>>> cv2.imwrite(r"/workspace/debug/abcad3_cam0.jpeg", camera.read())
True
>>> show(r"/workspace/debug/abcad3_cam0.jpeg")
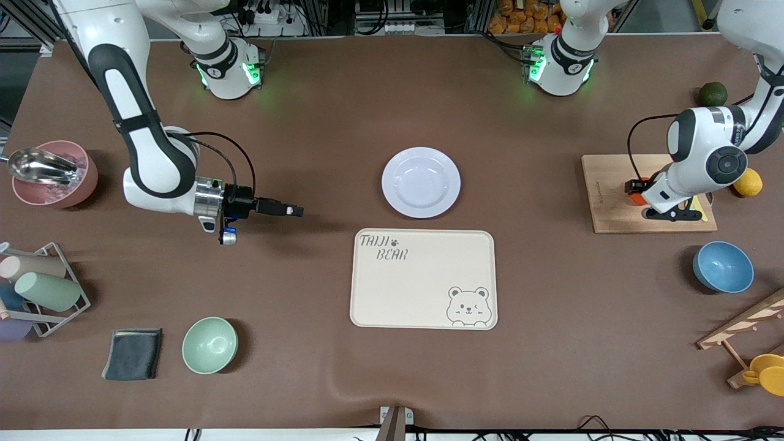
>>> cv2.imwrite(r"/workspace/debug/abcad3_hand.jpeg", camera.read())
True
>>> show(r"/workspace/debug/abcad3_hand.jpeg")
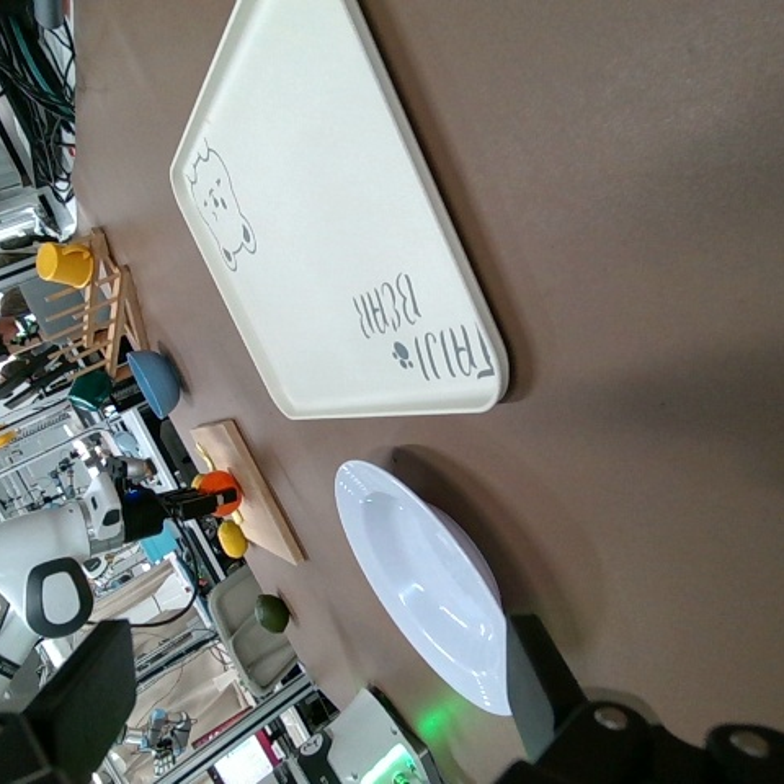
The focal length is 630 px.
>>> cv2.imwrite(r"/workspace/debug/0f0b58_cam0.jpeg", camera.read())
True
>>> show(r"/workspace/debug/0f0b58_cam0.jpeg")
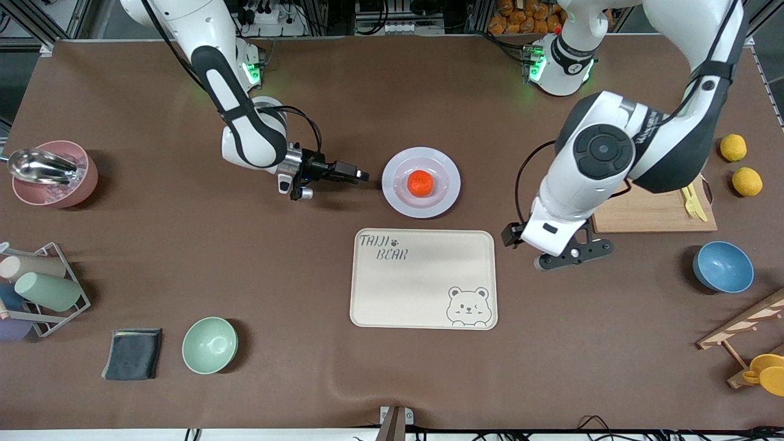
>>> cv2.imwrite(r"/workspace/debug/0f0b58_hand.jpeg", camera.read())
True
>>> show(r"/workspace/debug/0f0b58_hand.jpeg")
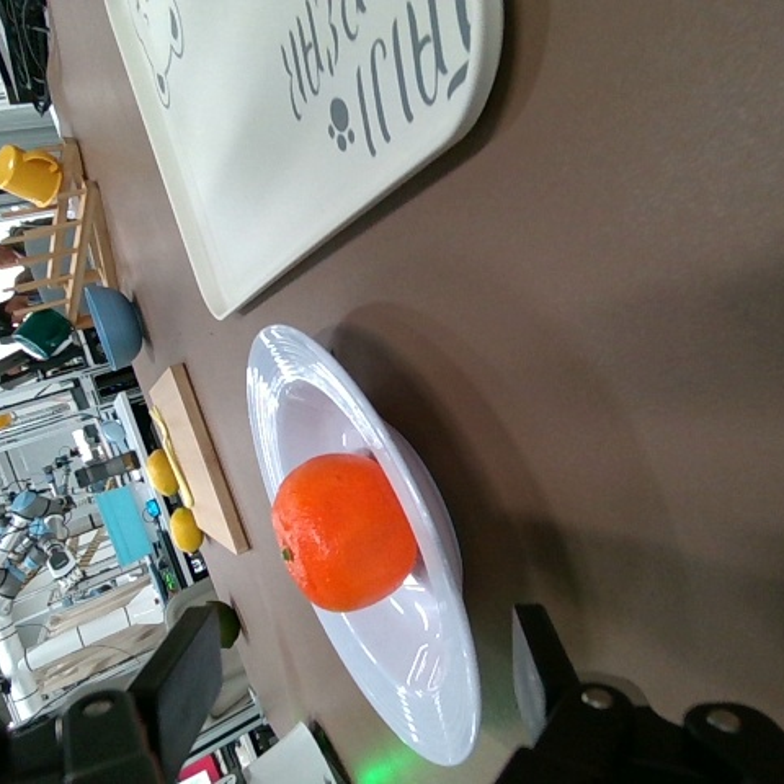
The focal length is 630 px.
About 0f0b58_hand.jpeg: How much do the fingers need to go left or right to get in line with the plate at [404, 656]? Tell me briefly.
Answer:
About 0.4 in right.
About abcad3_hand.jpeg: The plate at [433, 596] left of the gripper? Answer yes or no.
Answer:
no
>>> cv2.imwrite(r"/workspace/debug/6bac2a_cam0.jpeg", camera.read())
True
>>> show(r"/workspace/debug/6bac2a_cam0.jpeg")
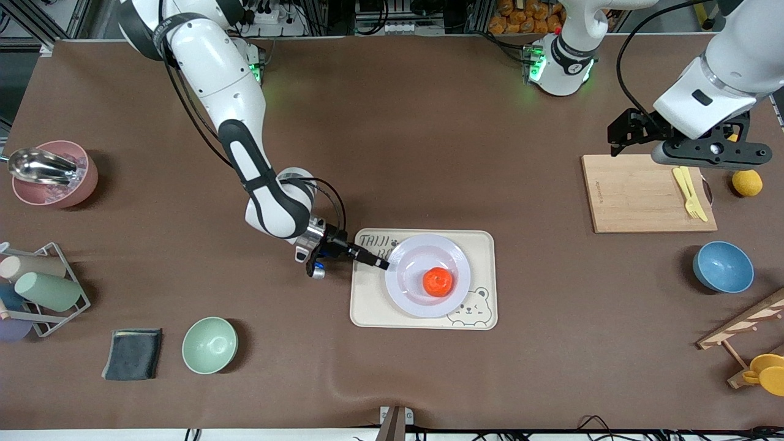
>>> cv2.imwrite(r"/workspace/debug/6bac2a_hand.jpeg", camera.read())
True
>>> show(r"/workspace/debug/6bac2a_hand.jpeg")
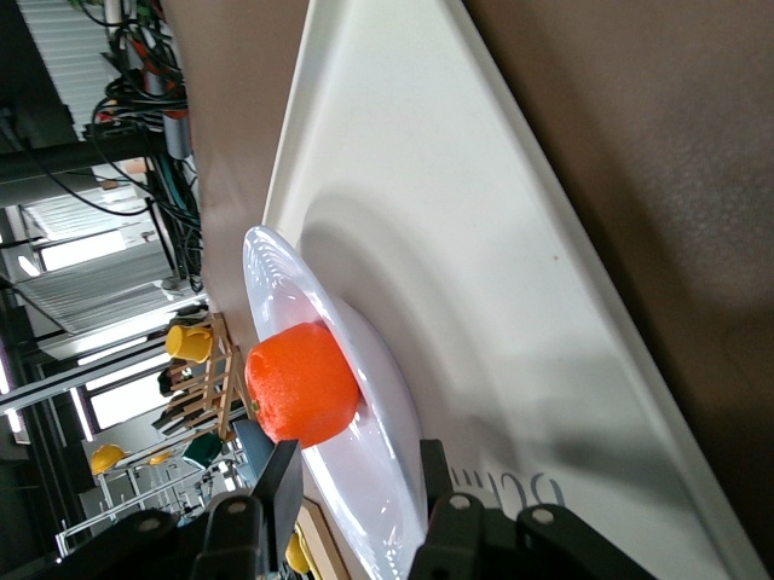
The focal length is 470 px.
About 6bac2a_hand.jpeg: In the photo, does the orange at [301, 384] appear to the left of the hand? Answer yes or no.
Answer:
yes
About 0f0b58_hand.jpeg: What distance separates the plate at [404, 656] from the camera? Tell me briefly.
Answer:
12.7 in from the camera.
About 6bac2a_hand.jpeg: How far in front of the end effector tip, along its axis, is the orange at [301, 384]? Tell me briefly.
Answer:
Roughly 2.7 in ahead of the tips.
